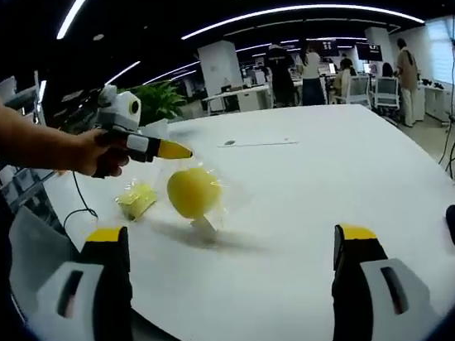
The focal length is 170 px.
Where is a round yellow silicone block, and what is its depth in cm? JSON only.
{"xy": [193, 190], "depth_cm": 23.9}
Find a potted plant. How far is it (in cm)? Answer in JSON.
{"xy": [160, 101], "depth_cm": 80.1}
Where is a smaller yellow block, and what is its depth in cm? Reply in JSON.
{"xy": [136, 199], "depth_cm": 34.7}
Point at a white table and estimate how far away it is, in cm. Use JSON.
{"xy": [313, 196], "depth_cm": 30.3}
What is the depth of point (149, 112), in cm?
78.0
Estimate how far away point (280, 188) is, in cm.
35.3
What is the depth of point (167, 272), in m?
0.206
